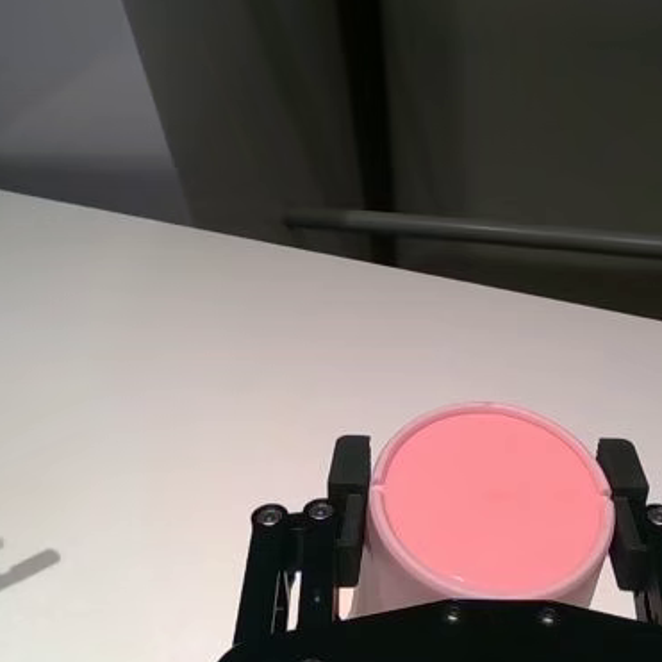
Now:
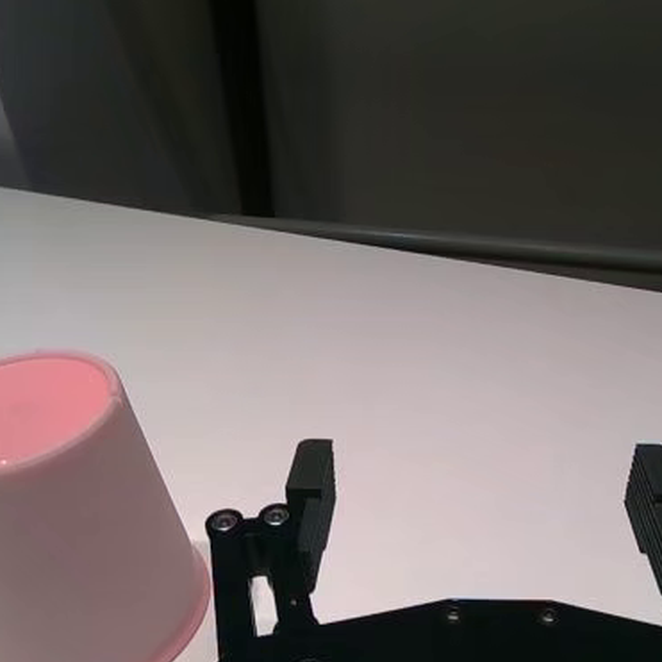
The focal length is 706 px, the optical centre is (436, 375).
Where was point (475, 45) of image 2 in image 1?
[618, 20]
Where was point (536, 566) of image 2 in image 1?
out of view
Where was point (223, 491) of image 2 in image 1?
hidden
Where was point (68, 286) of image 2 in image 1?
[268, 354]
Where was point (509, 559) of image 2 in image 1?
out of view
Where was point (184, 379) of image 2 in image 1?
hidden
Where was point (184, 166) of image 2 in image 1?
[313, 156]
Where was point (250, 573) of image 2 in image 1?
on the gripper
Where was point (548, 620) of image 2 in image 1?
on the gripper
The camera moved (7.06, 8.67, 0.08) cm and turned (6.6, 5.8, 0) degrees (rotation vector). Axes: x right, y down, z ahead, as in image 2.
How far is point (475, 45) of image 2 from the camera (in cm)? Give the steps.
Match in image 1: (618, 20)
Lens distortion: small
Corrected for the turn = (618, 20) rotated by (-6.6, -5.8, 0) degrees = (537, 123)
Disparity in y = 123 − 45 = 78 px
Pixels from centre = 123 − 375 = -252 px
Depth = (focal length × move down − pixels from centre × move ahead) / disparity = (706 × 8.67 − (-252) × 0.08) / 78 = (6121.02 − (-20.16)) / 78 = 6141.18 / 78 = 78.7 cm
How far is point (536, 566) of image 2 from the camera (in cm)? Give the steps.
Match in image 1: out of view, so can't triangulate
Depth by eye ≈ 24.3 cm
